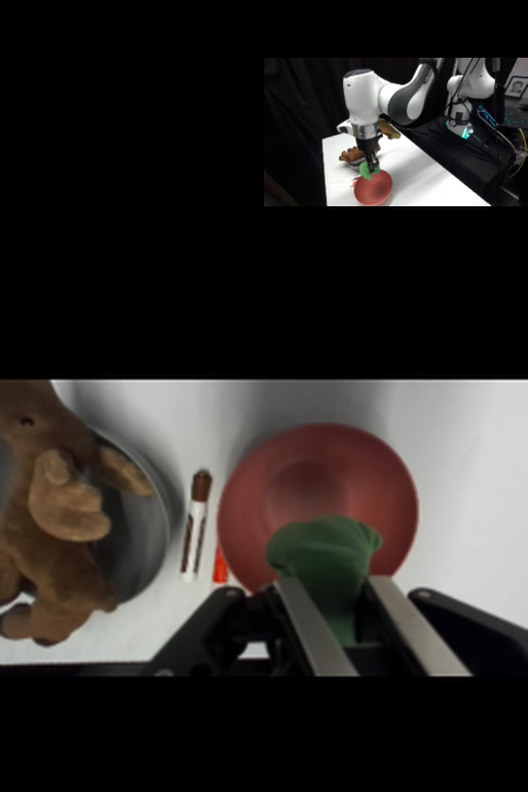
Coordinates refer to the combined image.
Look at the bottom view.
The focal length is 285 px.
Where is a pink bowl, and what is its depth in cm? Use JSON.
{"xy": [319, 493], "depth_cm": 29.0}
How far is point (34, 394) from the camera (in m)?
0.182
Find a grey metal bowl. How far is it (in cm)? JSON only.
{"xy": [147, 541], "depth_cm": 30.9}
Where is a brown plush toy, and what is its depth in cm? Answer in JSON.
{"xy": [52, 512], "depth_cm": 18.4}
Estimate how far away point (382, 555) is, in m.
0.273
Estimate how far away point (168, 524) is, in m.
0.243
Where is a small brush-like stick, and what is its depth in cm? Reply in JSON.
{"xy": [199, 517], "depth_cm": 28.9}
